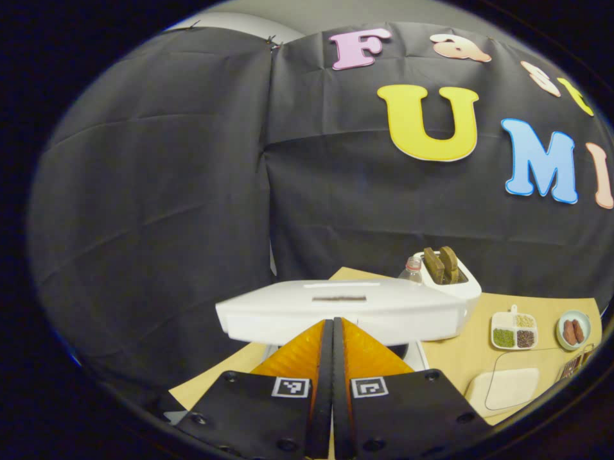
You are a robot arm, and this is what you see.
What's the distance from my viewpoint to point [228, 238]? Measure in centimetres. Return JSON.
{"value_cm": 81.2}
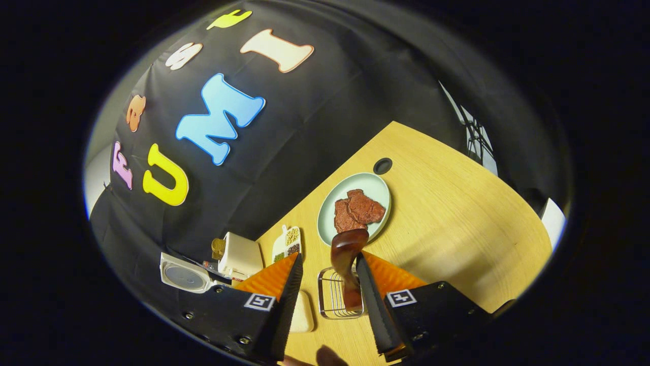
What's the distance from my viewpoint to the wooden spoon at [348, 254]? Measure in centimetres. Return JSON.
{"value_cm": 11.2}
